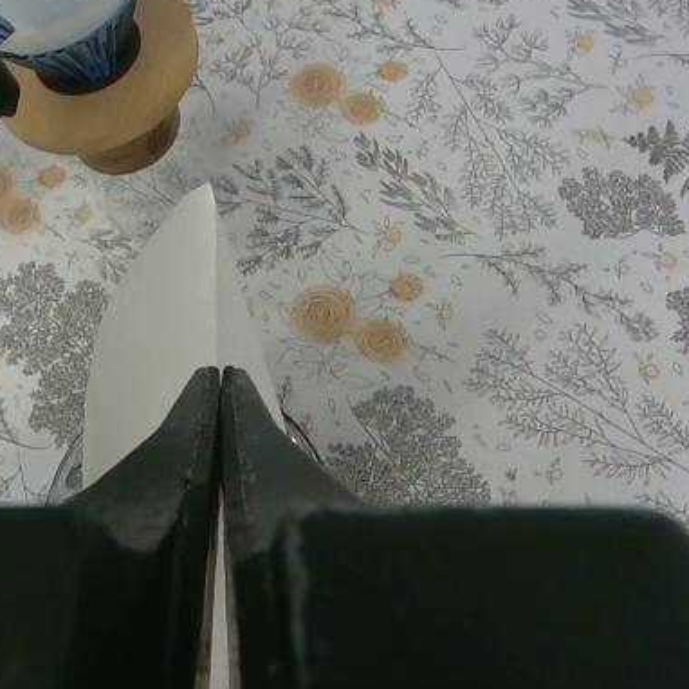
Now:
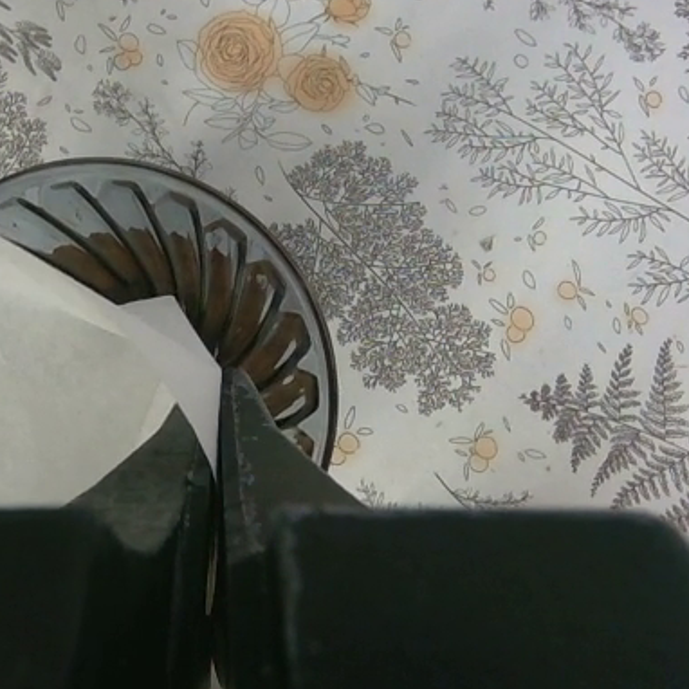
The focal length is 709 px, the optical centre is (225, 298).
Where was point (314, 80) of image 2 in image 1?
[378, 338]
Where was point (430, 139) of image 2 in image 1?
[466, 389]
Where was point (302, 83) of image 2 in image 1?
[368, 340]
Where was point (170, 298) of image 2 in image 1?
hidden
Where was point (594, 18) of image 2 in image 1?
[599, 307]
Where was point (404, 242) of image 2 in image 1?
[443, 467]
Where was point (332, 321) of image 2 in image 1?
hidden
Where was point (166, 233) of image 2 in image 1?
hidden
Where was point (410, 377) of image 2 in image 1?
hidden
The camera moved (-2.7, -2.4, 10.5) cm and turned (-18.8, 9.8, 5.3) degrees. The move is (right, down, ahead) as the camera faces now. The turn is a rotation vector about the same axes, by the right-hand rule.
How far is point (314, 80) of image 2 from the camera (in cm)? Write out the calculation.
In image 1: (378, 338)
Lens distortion: small
With the camera's turn undone = (378, 338) rotated by (18.8, -9.8, -5.3) degrees = (249, 93)
Shift in x = 249 − 314 = -65 px
Pixels from centre = 249 − 225 = 24 px
Depth = (focal length × move right − pixels from centre × move ahead) ÷ shift = (709 × (-2.7) − 24 × 10.5) ÷ (-65) = (-1914.3 − 252) ÷ (-65) = -2166.3 ÷ (-65) = 33.3 cm
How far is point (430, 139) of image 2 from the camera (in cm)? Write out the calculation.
In image 1: (466, 389)
Lens distortion: small
With the camera's turn undone = (466, 389) rotated by (18.8, -9.8, -5.3) degrees = (335, 138)
Shift in x = 335 − 430 = -95 px
Pixels from centre = 335 − 225 = 110 px
Depth = (focal length × move right − pixels from centre × move ahead) ÷ shift = (709 × (-2.7) − 110 × 10.5) ÷ (-95) = (-1914.3 − 1155) ÷ (-95) = -3069.3 ÷ (-95) = 32.3 cm
